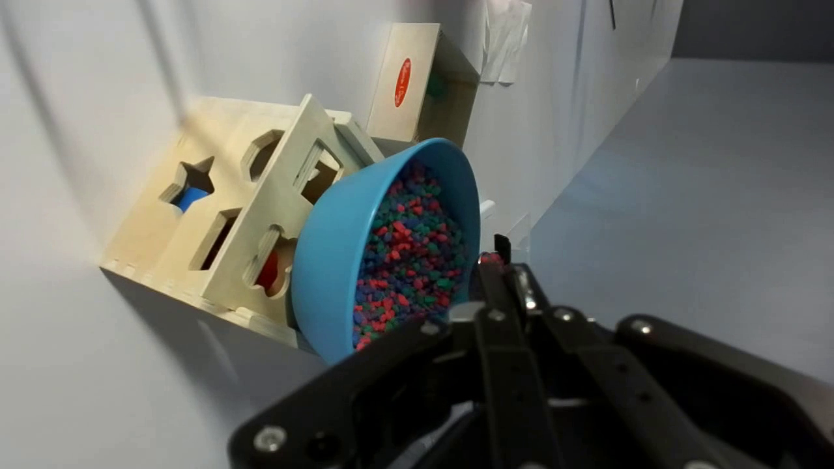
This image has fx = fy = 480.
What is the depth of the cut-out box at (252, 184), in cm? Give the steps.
Real size ≈ 13.9 cm
Opposite edges: (196, 307), (289, 105)
Size in pixels = √((289 - 196)² + (307 - 105)²) = 222 px
Distance from the camera = focal length × real size / size in pixels = 480 × 13.9 / 222 = 30.1 cm
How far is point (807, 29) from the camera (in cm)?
297.4
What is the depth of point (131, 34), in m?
0.301
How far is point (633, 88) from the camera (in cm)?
221.4
